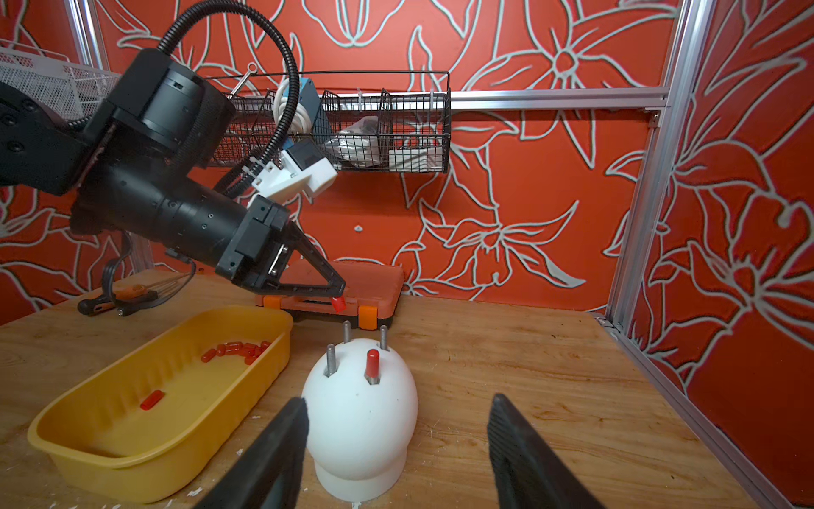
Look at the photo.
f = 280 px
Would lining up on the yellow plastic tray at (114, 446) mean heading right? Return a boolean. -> False
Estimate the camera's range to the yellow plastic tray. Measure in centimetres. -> 31.5
